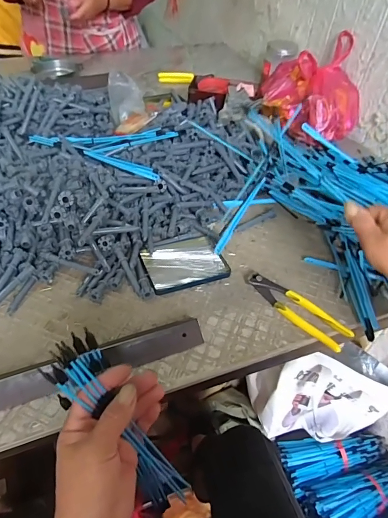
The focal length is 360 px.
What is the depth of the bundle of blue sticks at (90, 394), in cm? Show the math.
Edges: (59, 343), (165, 508)
Real span across the view ≈ 18.7 cm
Apparent span = √((165 - 59)² + (508 - 343)²) = 196 px
Depth = focal length × real span / apparent span = 360 × 18.7 / 196 = 34.3 cm
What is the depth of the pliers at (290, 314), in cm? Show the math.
Edges: (244, 278), (341, 346)
Real span across the view ≈ 17.5 cm
Apparent span = √((341 - 244)² + (346 - 278)²) = 118 px
Depth = focal length × real span / apparent span = 360 × 17.5 / 118 = 53.4 cm
